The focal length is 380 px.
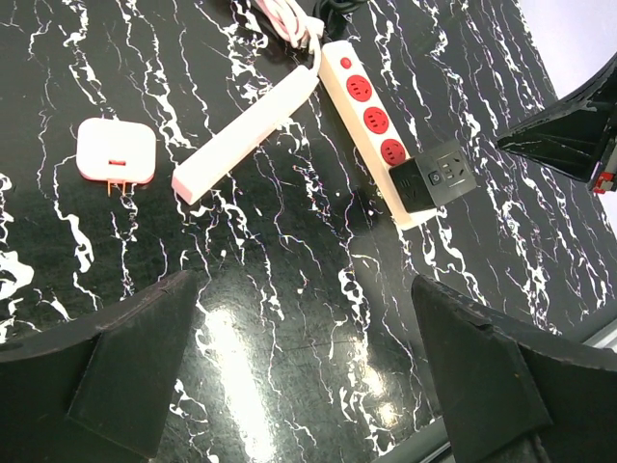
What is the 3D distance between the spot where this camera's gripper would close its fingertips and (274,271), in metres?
0.251

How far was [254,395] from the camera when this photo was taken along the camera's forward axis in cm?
36.1

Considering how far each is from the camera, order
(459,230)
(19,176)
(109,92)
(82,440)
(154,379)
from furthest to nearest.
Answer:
(459,230)
(109,92)
(19,176)
(154,379)
(82,440)

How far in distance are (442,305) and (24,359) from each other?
10.5 cm

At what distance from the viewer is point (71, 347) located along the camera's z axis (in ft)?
0.240

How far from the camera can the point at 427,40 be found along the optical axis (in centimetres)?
58.5

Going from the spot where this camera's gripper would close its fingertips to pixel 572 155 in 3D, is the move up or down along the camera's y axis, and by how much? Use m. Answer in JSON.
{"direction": "up", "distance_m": 0.082}

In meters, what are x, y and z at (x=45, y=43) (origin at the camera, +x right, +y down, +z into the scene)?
(-0.250, -0.181, 0.353)

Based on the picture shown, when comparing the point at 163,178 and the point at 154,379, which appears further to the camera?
the point at 163,178

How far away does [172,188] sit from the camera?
37.2 cm

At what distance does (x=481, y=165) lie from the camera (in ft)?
1.877

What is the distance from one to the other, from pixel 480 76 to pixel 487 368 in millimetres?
653

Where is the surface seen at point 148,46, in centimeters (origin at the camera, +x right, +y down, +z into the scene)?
(-17.0, -19.9, 39.4)

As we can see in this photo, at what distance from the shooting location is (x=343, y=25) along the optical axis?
51.7 cm

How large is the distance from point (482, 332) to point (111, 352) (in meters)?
0.088

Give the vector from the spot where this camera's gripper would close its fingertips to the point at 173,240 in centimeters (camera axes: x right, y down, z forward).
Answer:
(-13.0, -1.4, 21.2)

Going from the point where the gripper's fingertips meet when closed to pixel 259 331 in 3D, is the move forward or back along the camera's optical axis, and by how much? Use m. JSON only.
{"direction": "forward", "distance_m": 0.228}

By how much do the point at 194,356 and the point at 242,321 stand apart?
0.055 m

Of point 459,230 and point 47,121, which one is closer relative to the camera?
point 47,121

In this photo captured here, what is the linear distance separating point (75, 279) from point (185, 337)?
23.9 cm

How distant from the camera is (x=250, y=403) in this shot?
0.358 m

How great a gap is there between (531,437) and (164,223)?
1.136 feet

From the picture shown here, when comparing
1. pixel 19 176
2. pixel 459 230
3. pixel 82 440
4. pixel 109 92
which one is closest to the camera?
pixel 82 440

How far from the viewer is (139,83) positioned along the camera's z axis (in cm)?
38.1

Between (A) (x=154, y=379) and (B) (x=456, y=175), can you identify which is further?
(B) (x=456, y=175)

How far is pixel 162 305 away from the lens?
115mm

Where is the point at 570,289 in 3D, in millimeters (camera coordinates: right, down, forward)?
(417, 88, 595)
